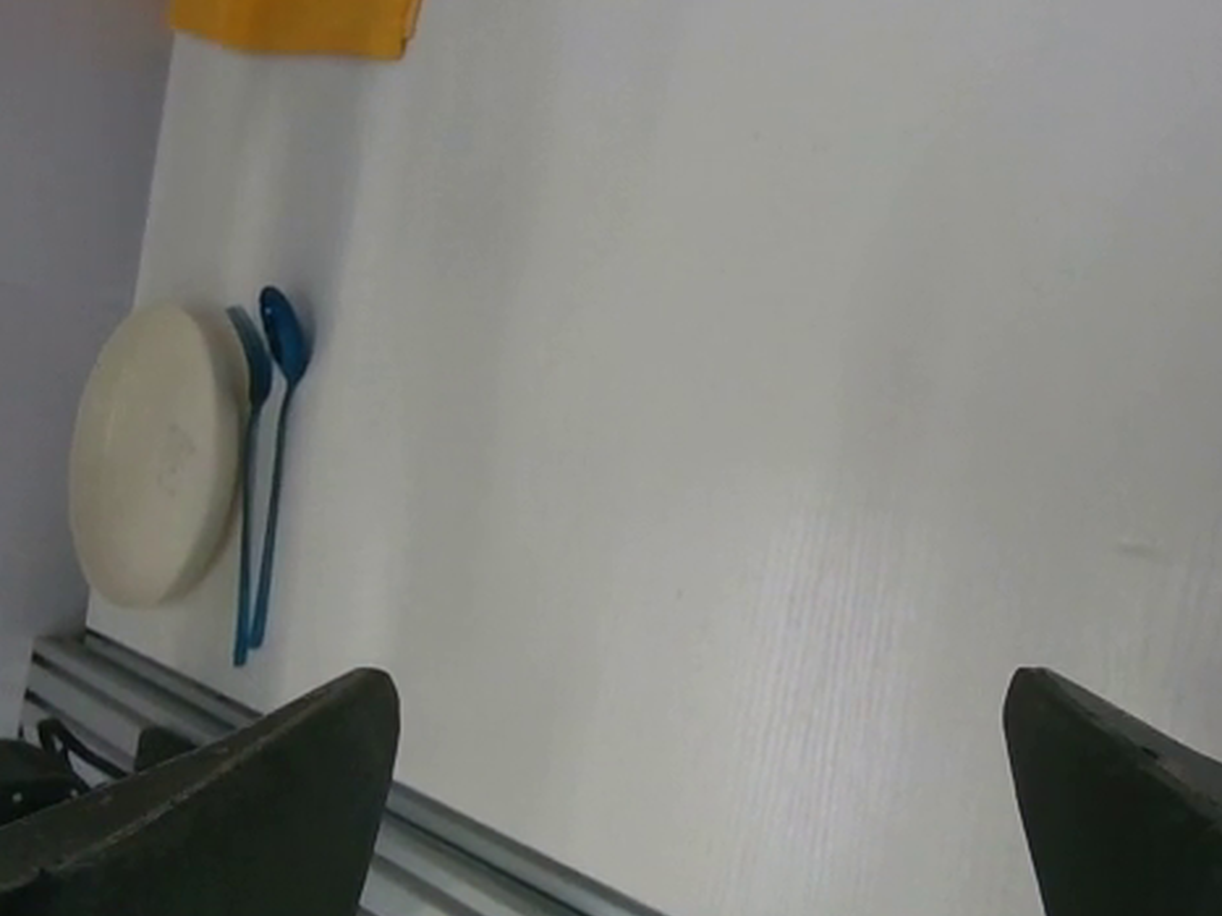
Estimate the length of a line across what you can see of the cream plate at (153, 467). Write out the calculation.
True span: about 19.7 cm
Edge pixels: (143, 604), (166, 307)
Span in the image = sqrt((166 - 143)^2 + (604 - 307)^2) = 298 px
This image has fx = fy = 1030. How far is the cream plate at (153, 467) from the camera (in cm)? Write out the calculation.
Depth = focal length * true span / span in the image = 1030 * 19.7 / 298 = 68.1 cm
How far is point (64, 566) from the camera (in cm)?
79.5
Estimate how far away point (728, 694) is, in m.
0.394
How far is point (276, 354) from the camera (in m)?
0.591
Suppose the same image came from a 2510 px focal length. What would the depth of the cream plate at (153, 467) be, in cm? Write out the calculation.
Depth = focal length * true span / span in the image = 2510 * 19.7 / 298 = 165.9 cm
